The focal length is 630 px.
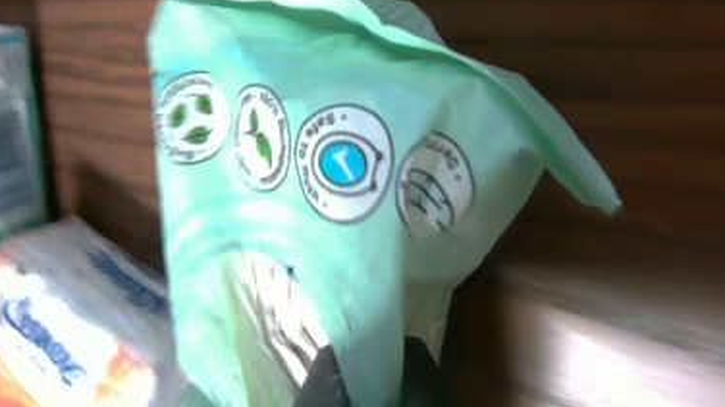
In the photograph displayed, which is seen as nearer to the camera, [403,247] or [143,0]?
[403,247]

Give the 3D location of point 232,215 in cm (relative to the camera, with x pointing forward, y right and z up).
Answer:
(8.9, -1.9, -0.2)

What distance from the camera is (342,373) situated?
0.08 meters

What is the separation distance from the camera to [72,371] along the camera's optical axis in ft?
0.45

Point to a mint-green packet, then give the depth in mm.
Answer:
(324, 188), 81 mm

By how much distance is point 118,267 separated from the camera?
150 millimetres

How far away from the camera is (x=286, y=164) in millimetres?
83

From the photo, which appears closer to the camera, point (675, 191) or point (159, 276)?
point (675, 191)

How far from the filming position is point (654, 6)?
84 millimetres

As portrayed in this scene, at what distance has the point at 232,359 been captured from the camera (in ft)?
0.31

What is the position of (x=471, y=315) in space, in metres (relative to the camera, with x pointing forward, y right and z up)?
(0.114, 0.020, -0.020)

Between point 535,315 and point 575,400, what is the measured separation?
16 mm

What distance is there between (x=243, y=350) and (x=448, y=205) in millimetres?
37

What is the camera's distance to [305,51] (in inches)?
3.29

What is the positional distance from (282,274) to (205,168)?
0.02 metres

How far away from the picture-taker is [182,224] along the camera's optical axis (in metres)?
0.10

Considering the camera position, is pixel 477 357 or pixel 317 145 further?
pixel 477 357
